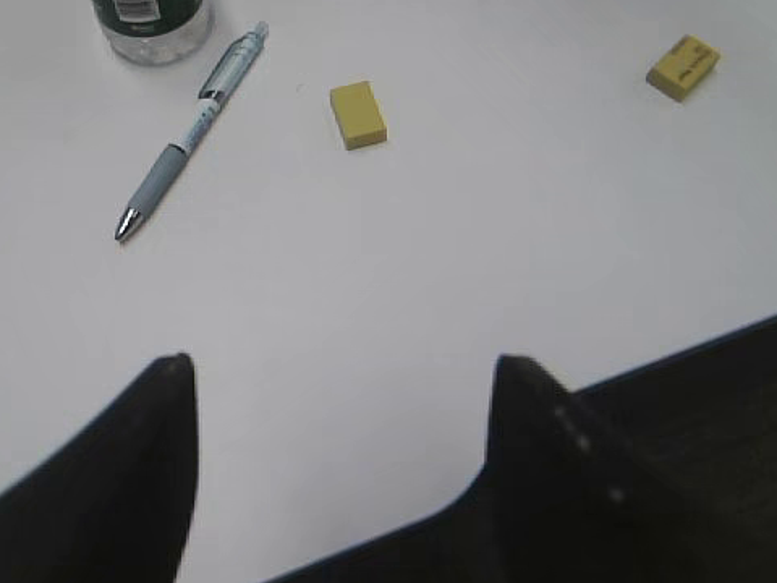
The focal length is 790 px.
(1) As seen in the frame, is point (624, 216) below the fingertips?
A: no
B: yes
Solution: A: no
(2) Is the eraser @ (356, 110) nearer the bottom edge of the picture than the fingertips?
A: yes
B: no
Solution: B: no
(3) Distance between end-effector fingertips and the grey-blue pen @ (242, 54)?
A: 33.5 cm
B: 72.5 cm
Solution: A: 33.5 cm
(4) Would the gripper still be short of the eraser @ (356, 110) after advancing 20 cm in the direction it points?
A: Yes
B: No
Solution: A: Yes
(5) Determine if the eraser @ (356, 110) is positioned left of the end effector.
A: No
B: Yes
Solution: A: No
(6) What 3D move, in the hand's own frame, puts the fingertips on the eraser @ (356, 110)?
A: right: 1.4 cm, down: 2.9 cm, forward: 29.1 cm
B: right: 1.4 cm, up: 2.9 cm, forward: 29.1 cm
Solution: A: right: 1.4 cm, down: 2.9 cm, forward: 29.1 cm
